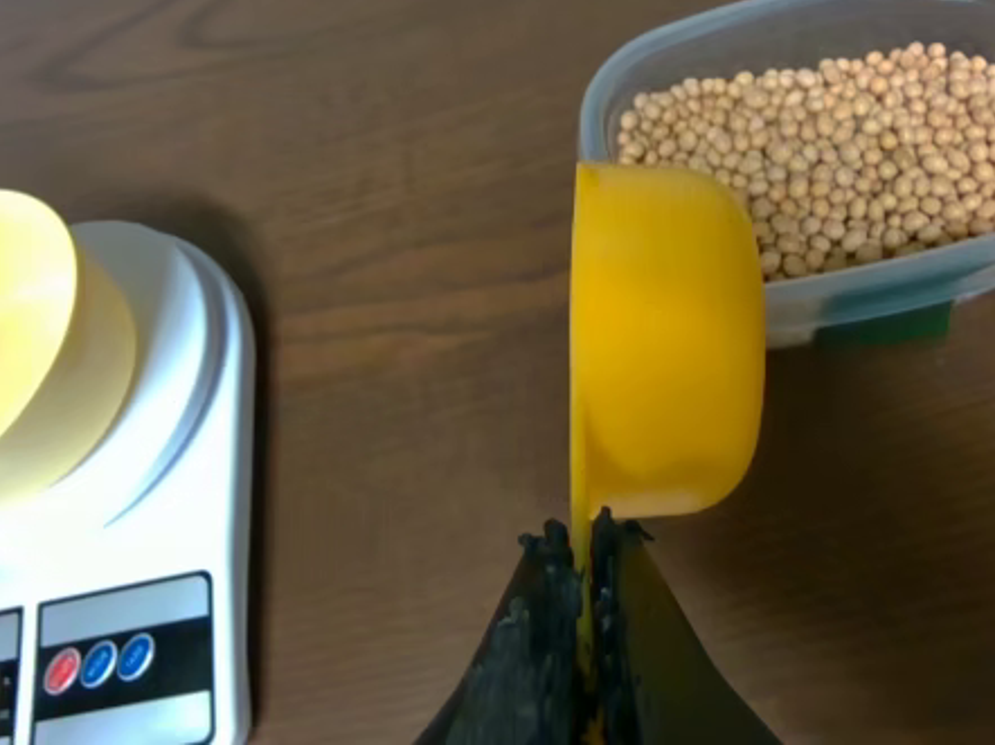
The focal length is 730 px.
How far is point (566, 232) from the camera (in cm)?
31.3
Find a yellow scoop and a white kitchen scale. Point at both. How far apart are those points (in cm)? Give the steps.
Yellow scoop: pixel (669, 336), depth ≈ 10.6 cm
White kitchen scale: pixel (48, 624), depth ≈ 25.6 cm
Offset across the image ≈ 22.3 cm
Depth offset = 25.6 - 10.6 = 15.0 cm
Total distance = √(offset across the image² + depth offset²) = √(22.3² + 15.0²) = 26.9 cm
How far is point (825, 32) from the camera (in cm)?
25.5
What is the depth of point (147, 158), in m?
0.386
